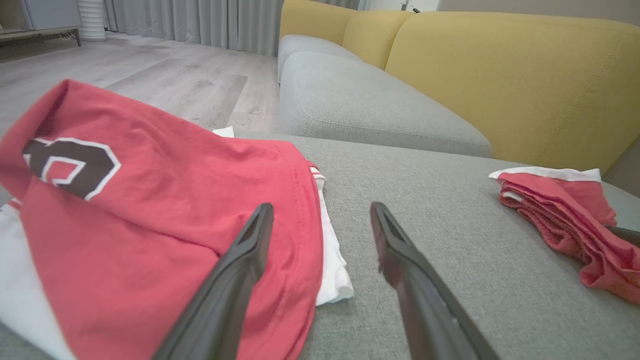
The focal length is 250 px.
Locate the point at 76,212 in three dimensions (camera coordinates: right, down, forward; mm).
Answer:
(-129, 11, 124)

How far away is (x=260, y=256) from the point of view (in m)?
0.081

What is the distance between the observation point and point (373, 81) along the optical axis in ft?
2.805

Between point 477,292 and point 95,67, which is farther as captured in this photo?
point 95,67

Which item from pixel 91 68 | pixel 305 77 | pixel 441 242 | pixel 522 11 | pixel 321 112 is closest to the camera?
pixel 441 242

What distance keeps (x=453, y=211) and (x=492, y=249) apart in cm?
4.8

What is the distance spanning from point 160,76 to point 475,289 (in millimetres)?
2110

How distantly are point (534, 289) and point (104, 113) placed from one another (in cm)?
31.8

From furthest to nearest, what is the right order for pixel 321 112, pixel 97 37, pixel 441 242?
1. pixel 97 37
2. pixel 321 112
3. pixel 441 242

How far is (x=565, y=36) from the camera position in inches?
22.24

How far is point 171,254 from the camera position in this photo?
0.388 feet

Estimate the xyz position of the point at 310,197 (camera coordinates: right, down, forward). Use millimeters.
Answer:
(-8, 5, 197)

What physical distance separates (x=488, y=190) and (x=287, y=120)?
0.496 meters

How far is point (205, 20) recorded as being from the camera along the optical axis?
2853 millimetres

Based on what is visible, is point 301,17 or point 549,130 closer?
point 549,130

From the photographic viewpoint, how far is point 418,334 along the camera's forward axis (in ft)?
0.209

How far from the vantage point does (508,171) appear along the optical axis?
0.267m

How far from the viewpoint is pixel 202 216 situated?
5.78 inches

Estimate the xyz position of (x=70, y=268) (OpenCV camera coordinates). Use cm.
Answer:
(-12.2, 3.8, 11.3)

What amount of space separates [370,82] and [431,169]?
23.97 inches

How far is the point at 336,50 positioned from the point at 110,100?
1.868 meters

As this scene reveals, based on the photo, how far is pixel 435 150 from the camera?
60.9 centimetres

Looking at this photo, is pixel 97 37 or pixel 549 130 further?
pixel 97 37
